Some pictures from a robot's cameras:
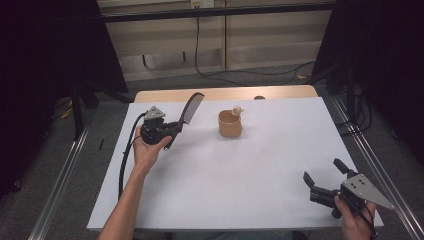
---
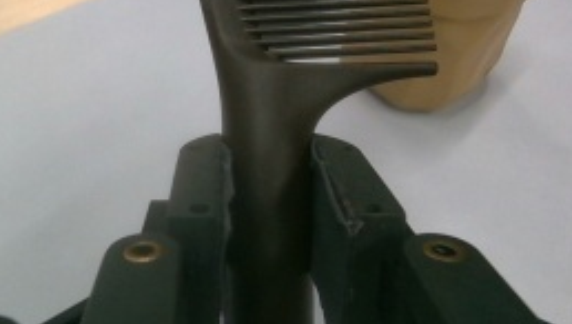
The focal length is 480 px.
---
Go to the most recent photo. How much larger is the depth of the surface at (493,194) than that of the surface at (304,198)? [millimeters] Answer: 143 mm
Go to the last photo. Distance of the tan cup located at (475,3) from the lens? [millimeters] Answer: 201 mm
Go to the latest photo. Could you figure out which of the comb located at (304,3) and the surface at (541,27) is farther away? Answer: The surface at (541,27)
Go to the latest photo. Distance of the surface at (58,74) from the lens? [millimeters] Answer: 232 mm
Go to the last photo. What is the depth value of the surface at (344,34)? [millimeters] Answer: 90 mm
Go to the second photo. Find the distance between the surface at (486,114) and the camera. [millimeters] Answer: 264 mm
